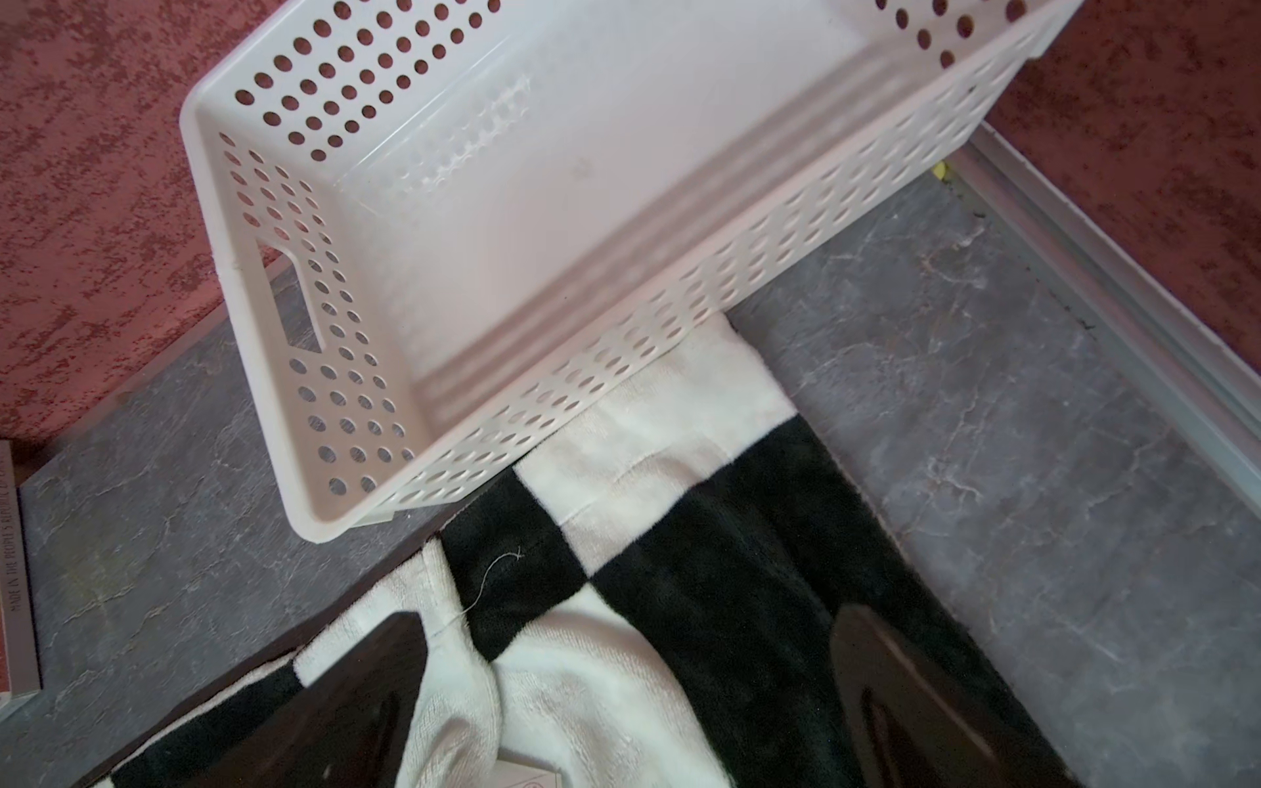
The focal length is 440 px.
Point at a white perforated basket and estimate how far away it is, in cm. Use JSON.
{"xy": [527, 182], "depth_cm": 27.1}
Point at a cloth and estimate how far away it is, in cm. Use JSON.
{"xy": [632, 589], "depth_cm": 21.3}
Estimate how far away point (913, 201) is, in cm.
21.3
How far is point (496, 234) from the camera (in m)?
0.270
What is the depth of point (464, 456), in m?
0.198
